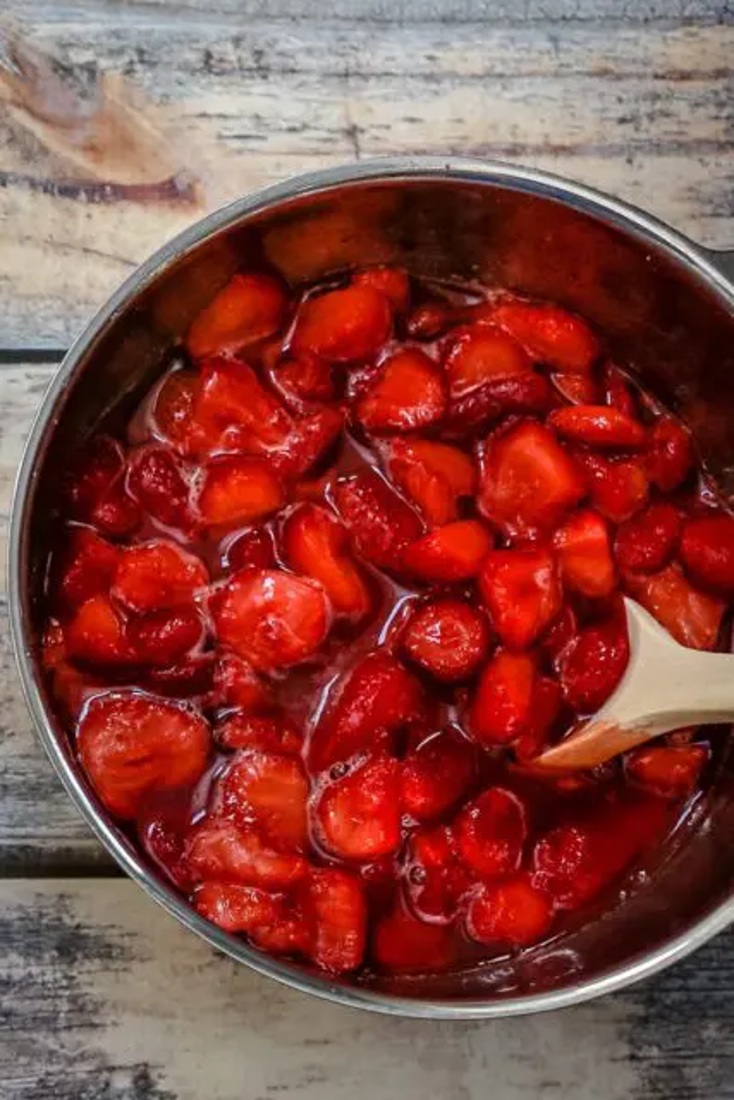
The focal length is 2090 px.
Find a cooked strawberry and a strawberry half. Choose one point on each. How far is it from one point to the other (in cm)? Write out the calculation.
Cooked strawberry: at (595, 849), depth ≈ 51.9 cm
Strawberry half: at (140, 748), depth ≈ 50.3 cm
Difference in the image plane ≈ 11.4 cm
Depth difference = 51.9 - 50.3 = 1.6 cm
Total distance = √(difference in the image plane² + depth difference²) = √(11.4² + 1.6²) = 11.5 cm
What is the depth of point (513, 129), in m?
0.556
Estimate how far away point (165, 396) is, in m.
0.528
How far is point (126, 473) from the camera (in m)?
0.524
